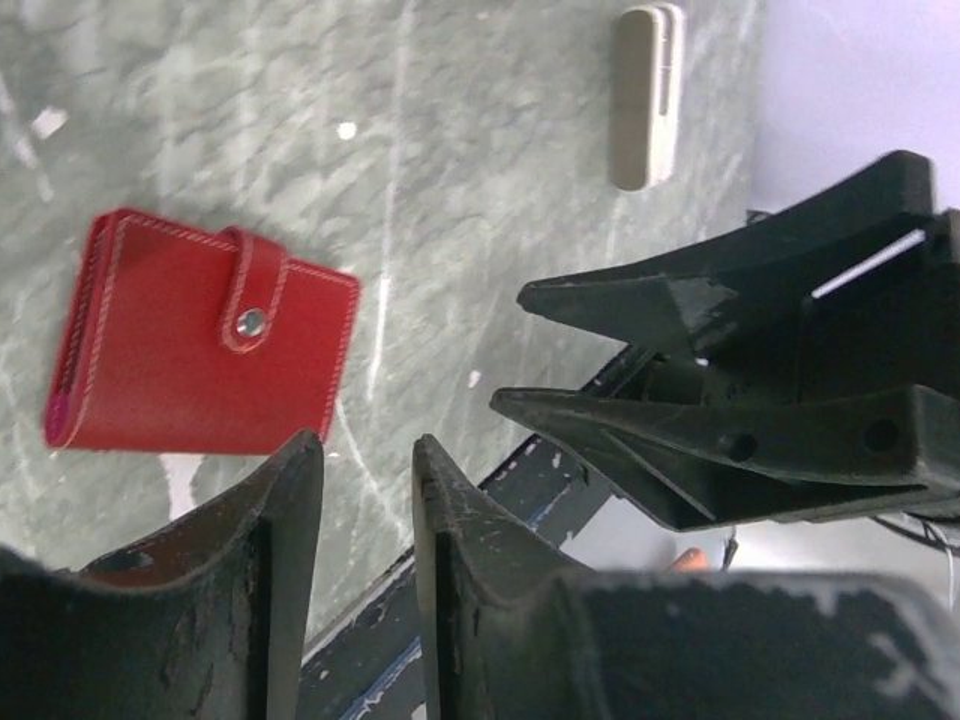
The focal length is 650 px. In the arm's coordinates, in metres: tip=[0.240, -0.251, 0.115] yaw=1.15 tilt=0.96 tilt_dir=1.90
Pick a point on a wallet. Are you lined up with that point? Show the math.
Wallet: at (206, 336)
Spot straight below the gripper: (171, 358)
Gap right in the image ≈ 0.013 m
Gap up in the image ≈ 0.006 m
Image right, in the arm's axes = (cos(yaw), sin(yaw)) = (cos(1.15), sin(1.15)) = (0.408, 0.913)
Image up, in the arm's axes = (-sin(yaw), cos(yaw)) = (-0.913, 0.408)
Move = gap right × image right + gap up × image up = 0.013 × (0.408, 0.913) + 0.006 × (-0.913, 0.408) = (0.000, 0.014) m
Goal = tip + move = (0.240, -0.251) + (0.000, 0.014) = (0.240, -0.237) m
Length of the move = √(0.000² + 0.014²) = 0.014 m
Lined up (within 0.02 m)? 0.014 < 0.02, so yes
